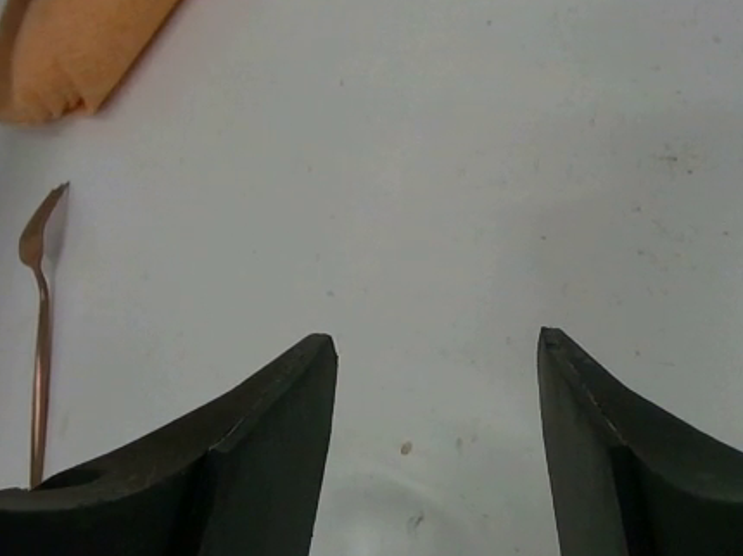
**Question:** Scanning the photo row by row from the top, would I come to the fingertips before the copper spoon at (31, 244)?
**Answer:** No

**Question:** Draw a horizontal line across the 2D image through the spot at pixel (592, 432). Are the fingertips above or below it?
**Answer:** Above

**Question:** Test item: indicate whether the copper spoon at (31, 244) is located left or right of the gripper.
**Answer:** Left

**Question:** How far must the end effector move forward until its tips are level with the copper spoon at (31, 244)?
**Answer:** About 19.9 centimetres

